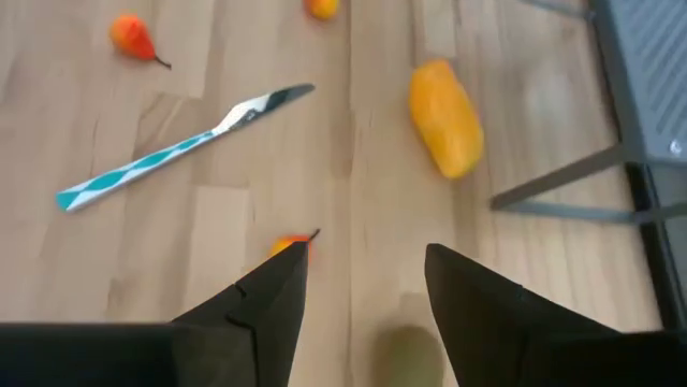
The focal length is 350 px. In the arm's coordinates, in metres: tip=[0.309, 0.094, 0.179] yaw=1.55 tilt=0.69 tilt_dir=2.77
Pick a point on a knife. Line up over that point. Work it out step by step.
Knife: at (79, 195)
Going straight down, the gripper lands at: (287, 282)
Offset right in the picture ≈ -0.156 m
Offset up in the picture ≈ 0.057 m
Picture right, in the arm's axes = (cos(yaw), sin(yaw)) = (cos(1.55), sin(1.55)) = (0.021, 1.000)
Picture up, in the arm's axes = (-sin(yaw), cos(yaw)) = (-1.000, 0.021)
Move = offset right × picture right + offset up × picture up = -0.156 × (0.021, 1.000) + 0.057 × (-1.000, 0.021) = (-0.060, -0.155) m
New position = tip + move = (0.309, 0.094) + (-0.060, -0.155) = (0.249, -0.061) m
Distance to move = √((-0.060)² + (-0.155)²) = 0.166 m
Lined up before moving (within 0.02 m)? 0.166 ≥ 0.02, so no
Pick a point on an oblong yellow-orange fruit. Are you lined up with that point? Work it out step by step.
Oblong yellow-orange fruit: at (442, 111)
Going straight down, the gripper lands at: (287, 282)
Offset right in the picture ≈ 0.133 m
Offset up in the picture ≈ 0.157 m
Picture right, in the arm's axes = (cos(yaw), sin(yaw)) = (cos(1.55), sin(1.55)) = (0.021, 1.000)
Picture up, in the arm's axes = (-sin(yaw), cos(yaw)) = (-1.000, 0.021)
Move = offset right × picture right + offset up × picture up = 0.133 × (0.021, 1.000) + 0.157 × (-1.000, 0.021) = (-0.154, 0.136) m
New position = tip + move = (0.309, 0.094) + (-0.154, 0.136) = (0.155, 0.230) m
Distance to move = √((-0.154)² + 0.136²) = 0.205 m
Lined up (within 0.02 m)? 0.205 ≥ 0.02, so no
